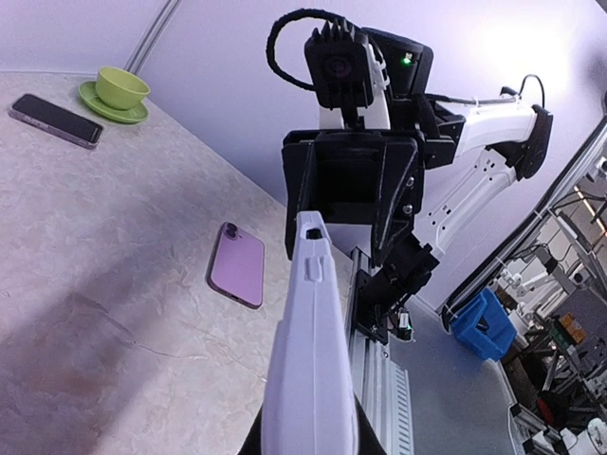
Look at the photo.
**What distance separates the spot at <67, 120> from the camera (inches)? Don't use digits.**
fifteen inches

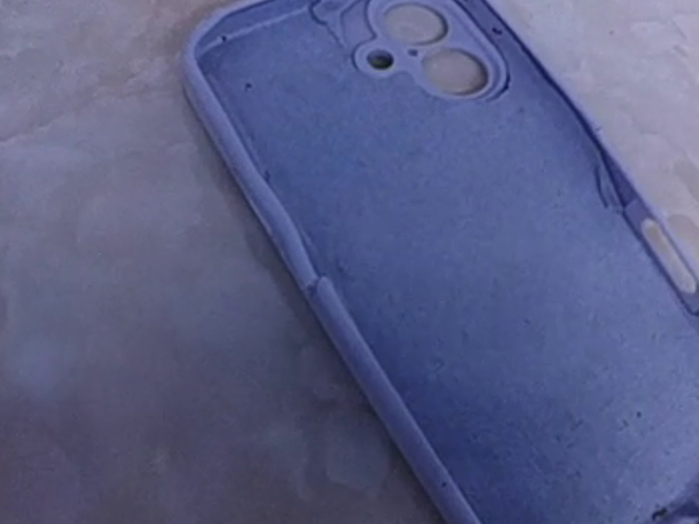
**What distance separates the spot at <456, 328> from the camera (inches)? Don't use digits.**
five inches

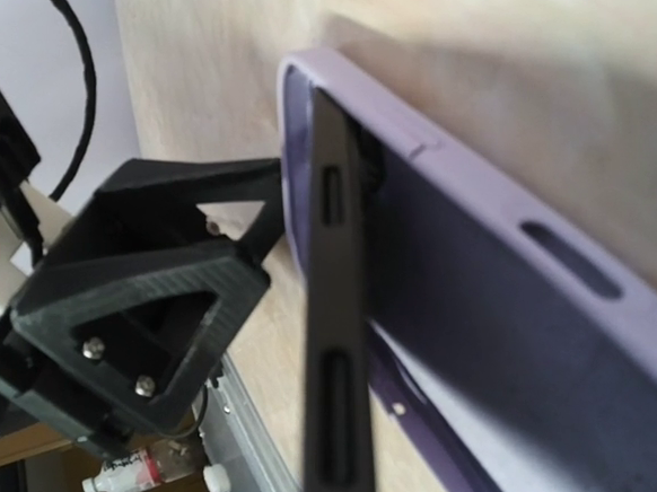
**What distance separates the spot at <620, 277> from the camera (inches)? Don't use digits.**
three inches

